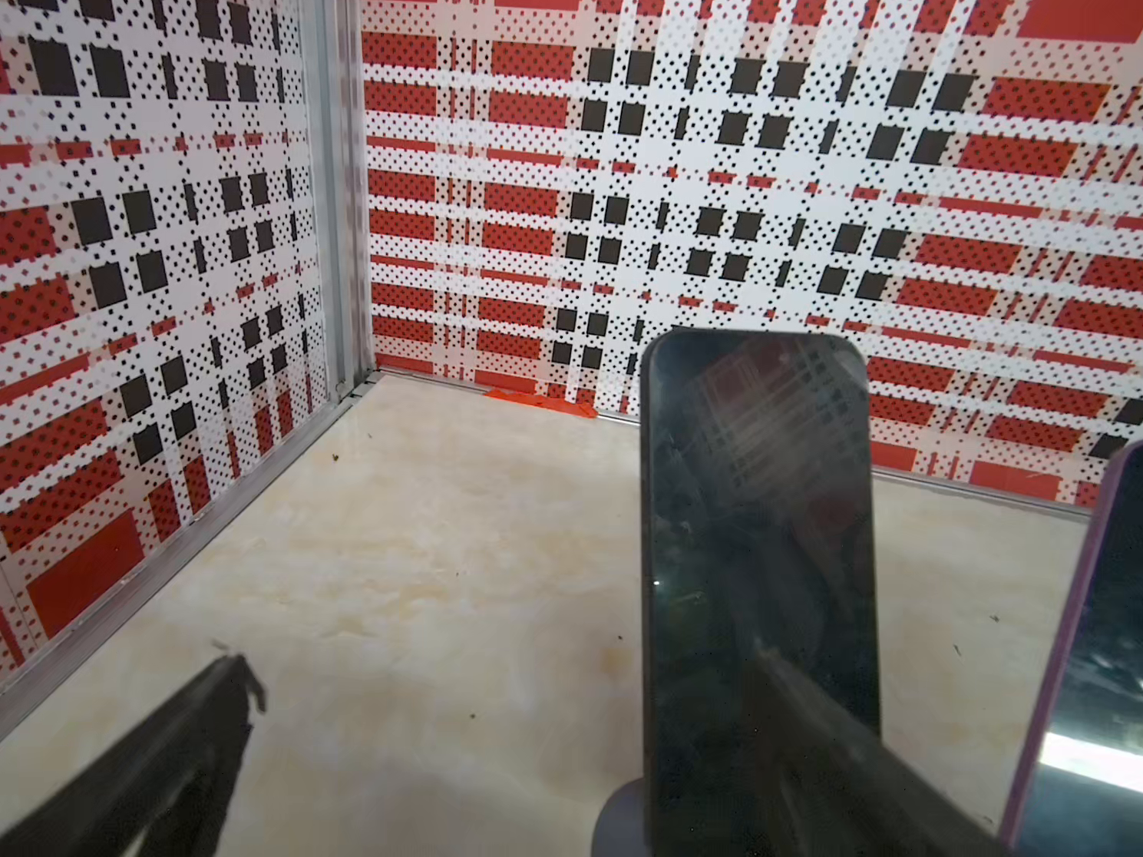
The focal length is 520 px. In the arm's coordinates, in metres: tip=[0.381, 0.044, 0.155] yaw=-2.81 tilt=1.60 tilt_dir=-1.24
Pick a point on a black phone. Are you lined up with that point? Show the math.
Black phone: at (754, 404)
Spot straight below the gripper: below the image
Offset right in the image ~ 0.077 m
Offset up in the image ~ 0.073 m
Image right, in the arm's axes = (cos(yaw), sin(yaw)) = (cos(-2.81), sin(-2.81)) = (-0.946, -0.326)
Image up, in the arm's axes = (-sin(yaw), cos(yaw)) = (0.326, -0.946)
Move = offset right * image right + offset up * image up = 0.077 * (-0.946, -0.326) + 0.073 * (0.326, -0.946) = (-0.049, -0.094) m
Target = tip + move = (0.381, 0.044) + (-0.049, -0.094) = (0.332, -0.050) m
Length of the move = sqrt((-0.049)**2 + (-0.094)**2) = 0.106 m
Lined up (within 0.02 m)? 0.106 >= 0.02, so no
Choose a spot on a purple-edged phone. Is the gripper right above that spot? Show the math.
Purple-edged phone: at (1081, 791)
Spot straight below the gripper: below the image
Offset right in the image ~ 0.164 m
Offset up in the image ~ 0.018 m
Image right, in the arm's axes = (cos(yaw), sin(yaw)) = (cos(-2.81), sin(-2.81)) = (-0.946, -0.326)
Image up, in the arm's axes = (-sin(yaw), cos(yaw)) = (0.326, -0.946)
Move = offset right * image right + offset up * image up = 0.164 * (-0.946, -0.326) + 0.018 * (0.326, -0.946) = (-0.149, -0.070) m
Target = tip + move = (0.381, 0.044) + (-0.149, -0.070) = (0.232, -0.026) m
Length of the move = sqrt((-0.149)**2 + (-0.070)**2) = 0.165 m
Lined up (within 0.02 m)? 0.165 >= 0.02, so no
